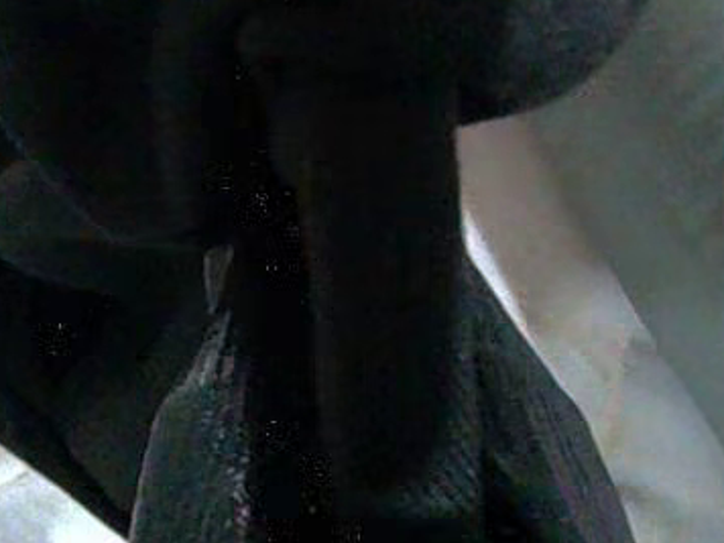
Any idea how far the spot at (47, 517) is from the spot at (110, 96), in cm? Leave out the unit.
73.7
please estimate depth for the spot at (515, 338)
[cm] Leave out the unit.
7.4
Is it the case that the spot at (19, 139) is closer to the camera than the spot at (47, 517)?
yes
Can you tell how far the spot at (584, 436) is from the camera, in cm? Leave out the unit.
7.3
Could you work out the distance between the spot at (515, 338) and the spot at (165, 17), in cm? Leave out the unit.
4.1
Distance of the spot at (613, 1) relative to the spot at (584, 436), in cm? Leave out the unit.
3.6
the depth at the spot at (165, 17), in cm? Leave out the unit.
6.2
